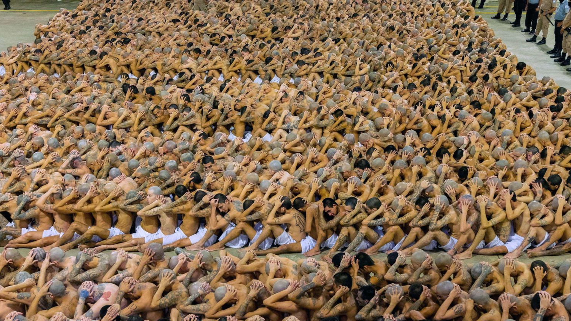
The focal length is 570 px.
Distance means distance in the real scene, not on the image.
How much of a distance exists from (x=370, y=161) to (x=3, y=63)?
29.7 ft

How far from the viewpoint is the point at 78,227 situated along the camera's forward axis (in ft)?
23.5

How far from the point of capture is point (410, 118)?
9.33 m

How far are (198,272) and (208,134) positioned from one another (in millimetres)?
4268

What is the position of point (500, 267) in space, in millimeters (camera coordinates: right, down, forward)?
(2184, 1090, 5754)

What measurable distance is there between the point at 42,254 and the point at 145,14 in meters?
12.2

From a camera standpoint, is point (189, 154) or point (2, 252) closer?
point (2, 252)

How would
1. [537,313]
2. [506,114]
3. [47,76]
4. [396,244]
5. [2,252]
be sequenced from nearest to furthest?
[537,313]
[2,252]
[396,244]
[506,114]
[47,76]

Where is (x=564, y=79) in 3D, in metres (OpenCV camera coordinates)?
(6.90, -2.01, 14.02)

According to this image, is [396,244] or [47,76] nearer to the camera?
[396,244]

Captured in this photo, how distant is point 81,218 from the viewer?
282 inches

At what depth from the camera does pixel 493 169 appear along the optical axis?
25.7 feet

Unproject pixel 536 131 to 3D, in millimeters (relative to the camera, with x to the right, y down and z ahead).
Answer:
(3982, -460, 8990)

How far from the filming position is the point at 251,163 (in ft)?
25.6

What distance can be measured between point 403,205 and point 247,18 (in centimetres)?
1015

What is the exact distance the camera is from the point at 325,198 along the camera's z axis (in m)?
6.95

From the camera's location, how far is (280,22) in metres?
15.1

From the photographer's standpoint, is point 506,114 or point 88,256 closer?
point 88,256

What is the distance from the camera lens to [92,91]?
34.5ft

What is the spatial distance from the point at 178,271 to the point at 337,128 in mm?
4326

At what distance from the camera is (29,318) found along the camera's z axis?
199 inches

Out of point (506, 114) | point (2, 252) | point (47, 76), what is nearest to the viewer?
point (2, 252)

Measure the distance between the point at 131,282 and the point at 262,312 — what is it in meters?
1.26
